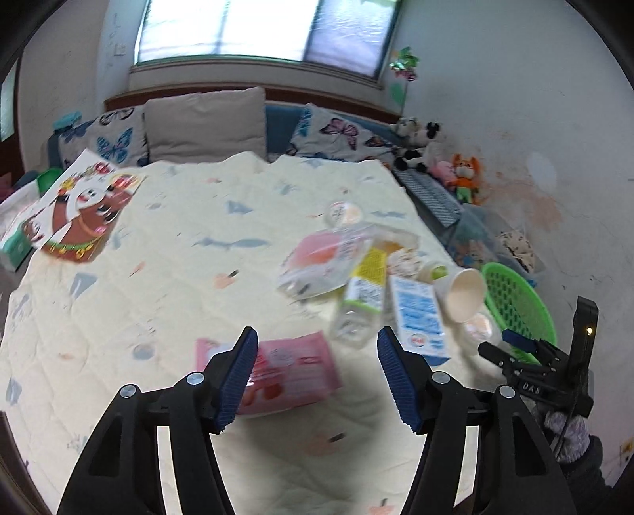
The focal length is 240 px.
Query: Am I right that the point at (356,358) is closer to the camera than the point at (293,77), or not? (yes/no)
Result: Yes.
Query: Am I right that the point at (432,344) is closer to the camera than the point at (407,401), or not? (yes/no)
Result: No.
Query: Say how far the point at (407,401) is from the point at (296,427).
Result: 0.148 m.
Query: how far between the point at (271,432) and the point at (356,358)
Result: 0.116 m.
